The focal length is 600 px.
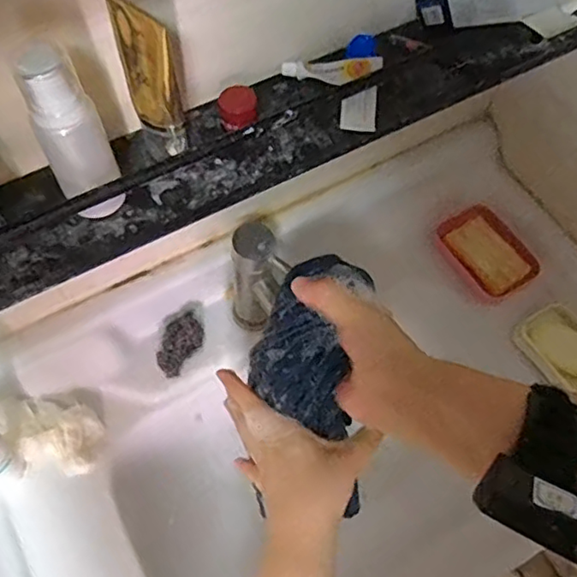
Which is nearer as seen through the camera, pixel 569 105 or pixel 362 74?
pixel 362 74

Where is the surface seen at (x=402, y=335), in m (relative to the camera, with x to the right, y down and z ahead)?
(0.080, 0.033, 0.416)

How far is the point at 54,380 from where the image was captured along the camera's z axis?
69.2 centimetres

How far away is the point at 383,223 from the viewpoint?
80.3cm

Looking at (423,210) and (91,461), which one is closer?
(91,461)

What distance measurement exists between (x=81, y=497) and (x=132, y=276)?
253 mm

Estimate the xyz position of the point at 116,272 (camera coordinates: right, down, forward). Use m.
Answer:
(-0.197, -0.018, 0.685)

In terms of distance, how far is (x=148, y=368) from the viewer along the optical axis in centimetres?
73.5

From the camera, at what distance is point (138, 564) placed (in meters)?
0.644

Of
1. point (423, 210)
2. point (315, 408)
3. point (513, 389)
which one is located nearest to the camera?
point (513, 389)

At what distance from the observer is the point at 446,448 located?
38.3cm

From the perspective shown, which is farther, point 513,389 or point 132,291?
point 132,291

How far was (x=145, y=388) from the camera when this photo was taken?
72.4 cm

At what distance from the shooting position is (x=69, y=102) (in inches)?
14.99

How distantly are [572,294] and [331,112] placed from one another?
44.3 cm

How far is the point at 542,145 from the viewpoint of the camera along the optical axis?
75.9 cm

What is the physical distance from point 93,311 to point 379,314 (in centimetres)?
40.0

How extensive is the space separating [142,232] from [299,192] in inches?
13.57

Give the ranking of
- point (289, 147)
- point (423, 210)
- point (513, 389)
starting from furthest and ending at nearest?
point (423, 210) → point (289, 147) → point (513, 389)

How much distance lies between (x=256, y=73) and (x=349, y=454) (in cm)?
33.5

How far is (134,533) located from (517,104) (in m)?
0.692

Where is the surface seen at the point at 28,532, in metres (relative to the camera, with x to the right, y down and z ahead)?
(-0.276, 0.259, 0.636)

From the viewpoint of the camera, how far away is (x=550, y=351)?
0.733 meters
